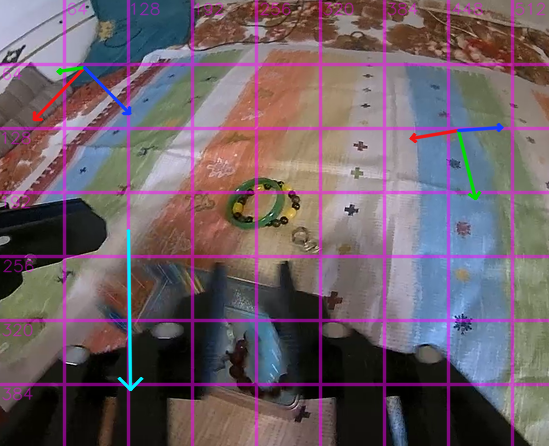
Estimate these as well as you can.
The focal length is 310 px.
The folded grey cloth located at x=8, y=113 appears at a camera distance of 0.57m.
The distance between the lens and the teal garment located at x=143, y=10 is 0.76m.
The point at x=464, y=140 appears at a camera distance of 0.38m.
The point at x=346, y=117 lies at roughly 0.44m from the camera.
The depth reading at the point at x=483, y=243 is 0.28m.
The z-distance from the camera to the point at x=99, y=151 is 0.47m.
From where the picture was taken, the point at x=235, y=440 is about 0.20m away.
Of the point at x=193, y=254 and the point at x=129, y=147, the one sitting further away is the point at x=129, y=147.
